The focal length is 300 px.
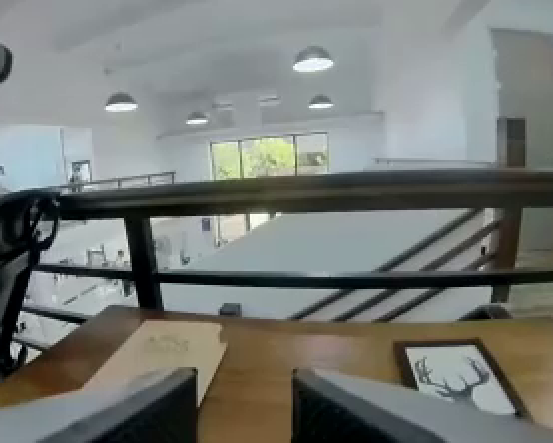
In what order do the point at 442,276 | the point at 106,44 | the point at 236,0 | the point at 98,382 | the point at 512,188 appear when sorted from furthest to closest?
the point at 106,44 → the point at 236,0 → the point at 442,276 → the point at 512,188 → the point at 98,382

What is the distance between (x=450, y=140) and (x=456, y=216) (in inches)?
57.45

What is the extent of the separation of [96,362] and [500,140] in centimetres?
230.1

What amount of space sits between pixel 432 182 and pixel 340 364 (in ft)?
1.197

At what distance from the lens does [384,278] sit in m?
0.622

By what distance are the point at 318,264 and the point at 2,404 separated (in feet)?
6.540

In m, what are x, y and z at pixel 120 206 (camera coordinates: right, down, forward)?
(-0.382, -0.036, 0.682)

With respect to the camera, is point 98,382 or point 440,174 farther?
point 440,174

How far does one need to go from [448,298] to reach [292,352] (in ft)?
6.224

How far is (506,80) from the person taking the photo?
2.431 m

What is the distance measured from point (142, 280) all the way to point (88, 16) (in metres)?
4.562

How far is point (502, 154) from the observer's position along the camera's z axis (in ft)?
5.584

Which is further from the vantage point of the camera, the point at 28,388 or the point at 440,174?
the point at 440,174

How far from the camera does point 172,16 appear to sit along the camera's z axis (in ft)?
12.100

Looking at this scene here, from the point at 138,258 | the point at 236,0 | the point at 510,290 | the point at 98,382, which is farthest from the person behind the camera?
the point at 236,0

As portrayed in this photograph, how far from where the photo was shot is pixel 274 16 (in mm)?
3980

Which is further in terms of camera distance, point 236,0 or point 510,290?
point 236,0

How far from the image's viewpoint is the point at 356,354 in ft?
1.544

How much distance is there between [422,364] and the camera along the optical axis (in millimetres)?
413

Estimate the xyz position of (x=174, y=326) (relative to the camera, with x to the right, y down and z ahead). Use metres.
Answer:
(-0.178, 0.188, 0.500)

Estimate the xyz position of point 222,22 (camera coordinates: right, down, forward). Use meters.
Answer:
(-0.766, -3.023, 4.019)

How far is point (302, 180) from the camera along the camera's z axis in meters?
0.594

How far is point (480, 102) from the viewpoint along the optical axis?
8.152 feet
